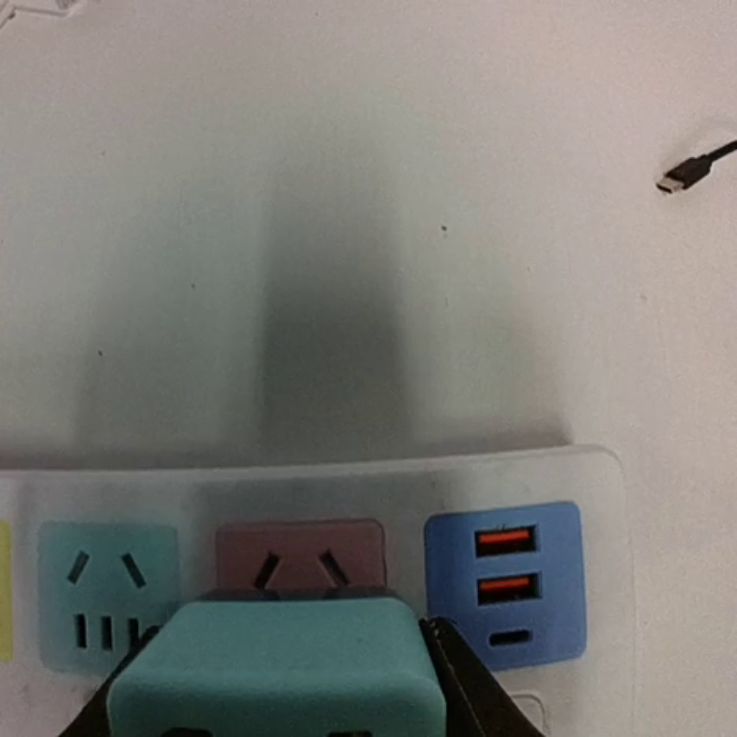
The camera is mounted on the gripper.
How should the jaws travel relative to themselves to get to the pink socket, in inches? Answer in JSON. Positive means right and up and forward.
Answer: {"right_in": 0.0, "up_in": 0.6, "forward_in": 0.5}
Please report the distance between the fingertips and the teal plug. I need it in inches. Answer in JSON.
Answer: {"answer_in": 1.4}
